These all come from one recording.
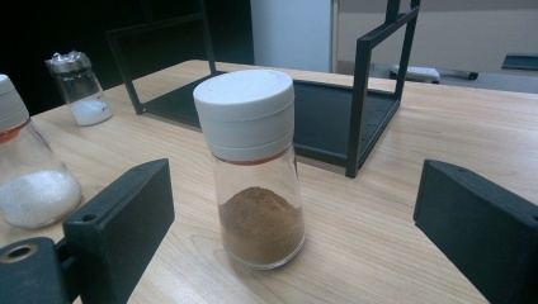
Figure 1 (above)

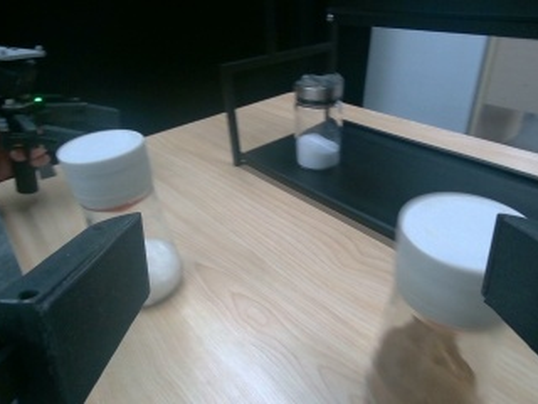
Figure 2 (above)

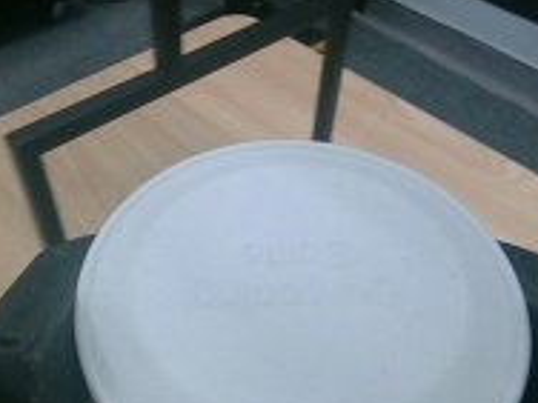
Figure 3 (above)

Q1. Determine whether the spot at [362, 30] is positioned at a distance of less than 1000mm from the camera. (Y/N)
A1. N.

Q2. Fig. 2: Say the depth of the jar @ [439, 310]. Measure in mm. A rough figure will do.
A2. Roughly 157mm.

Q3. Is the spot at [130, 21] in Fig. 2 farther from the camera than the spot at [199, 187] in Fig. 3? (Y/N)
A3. Y.

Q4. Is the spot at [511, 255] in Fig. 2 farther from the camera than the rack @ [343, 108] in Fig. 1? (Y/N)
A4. N.

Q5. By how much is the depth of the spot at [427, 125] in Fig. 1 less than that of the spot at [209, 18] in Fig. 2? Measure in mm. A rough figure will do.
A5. 682mm.

